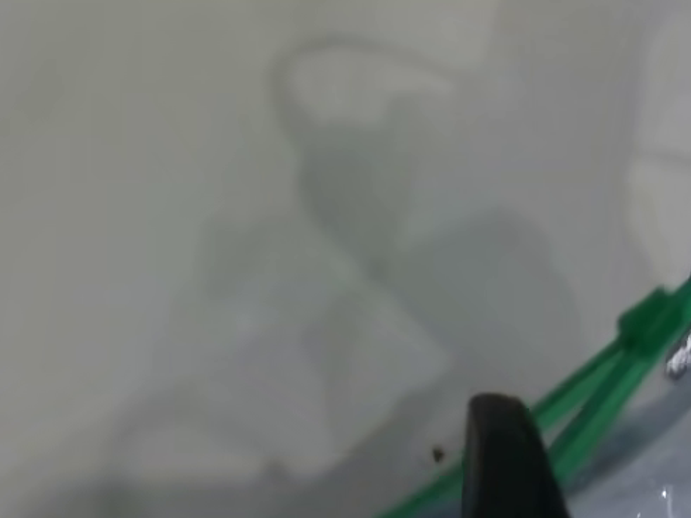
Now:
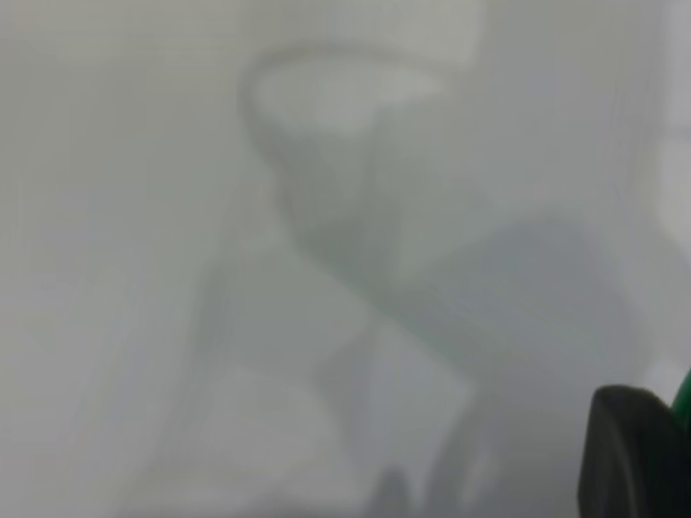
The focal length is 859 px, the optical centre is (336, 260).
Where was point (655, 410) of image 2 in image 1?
on the gripper
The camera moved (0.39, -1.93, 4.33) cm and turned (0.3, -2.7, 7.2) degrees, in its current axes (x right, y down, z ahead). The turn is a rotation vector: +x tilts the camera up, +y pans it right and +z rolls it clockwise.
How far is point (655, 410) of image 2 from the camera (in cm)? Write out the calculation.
Match in image 1: it moves with the camera, so can't triangulate
Depth ≈ 11.5 cm
